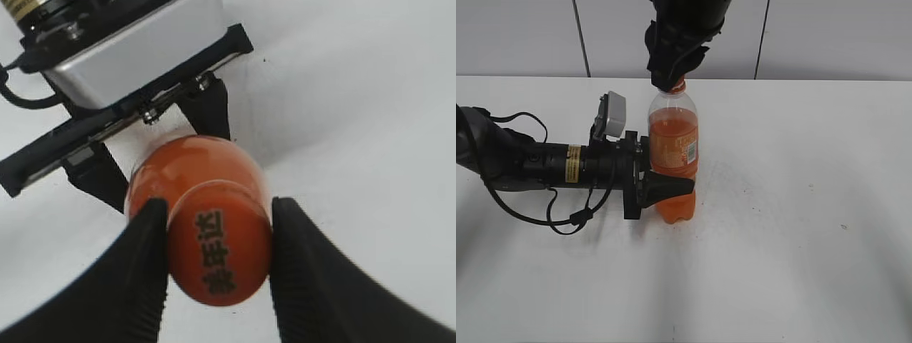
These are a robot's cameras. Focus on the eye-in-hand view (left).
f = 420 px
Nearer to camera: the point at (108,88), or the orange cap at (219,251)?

Looks like the orange cap at (219,251).

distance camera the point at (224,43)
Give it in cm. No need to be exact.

24 cm or so.

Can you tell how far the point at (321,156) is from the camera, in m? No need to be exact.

It's about 0.36 m away.

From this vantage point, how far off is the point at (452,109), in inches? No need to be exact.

The camera is 15 in from the point at (452,109).

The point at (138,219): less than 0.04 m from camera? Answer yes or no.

no

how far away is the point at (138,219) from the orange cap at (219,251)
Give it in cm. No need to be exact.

About 2 cm apart.

